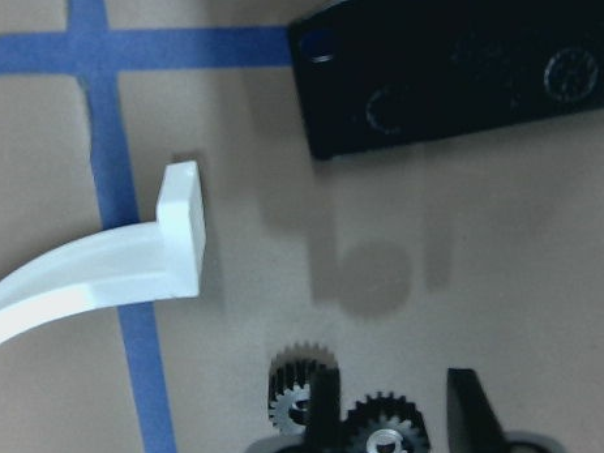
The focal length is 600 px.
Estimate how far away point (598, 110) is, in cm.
15.2
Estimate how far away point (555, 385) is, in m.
0.199
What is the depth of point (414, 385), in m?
0.192
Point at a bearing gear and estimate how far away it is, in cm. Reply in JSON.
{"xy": [288, 388], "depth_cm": 17.7}
